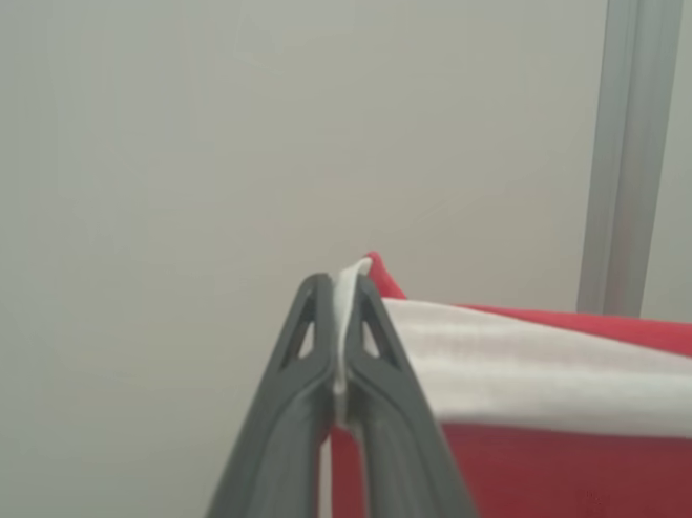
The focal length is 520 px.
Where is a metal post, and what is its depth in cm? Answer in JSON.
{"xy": [640, 61], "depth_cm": 36.4}
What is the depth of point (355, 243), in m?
0.326
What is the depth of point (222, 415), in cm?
33.4
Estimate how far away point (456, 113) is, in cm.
33.2
